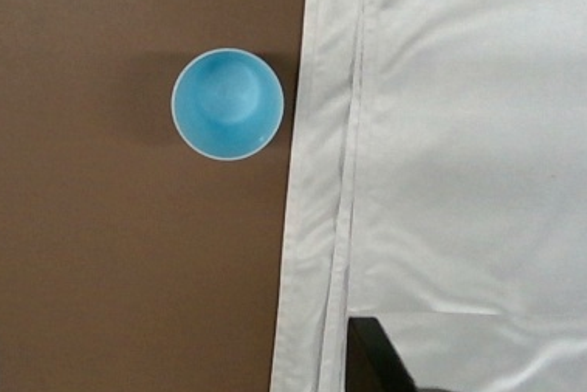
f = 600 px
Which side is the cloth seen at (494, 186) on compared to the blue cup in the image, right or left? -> Right
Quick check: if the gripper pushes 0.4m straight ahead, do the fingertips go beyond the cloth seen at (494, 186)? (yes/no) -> Yes
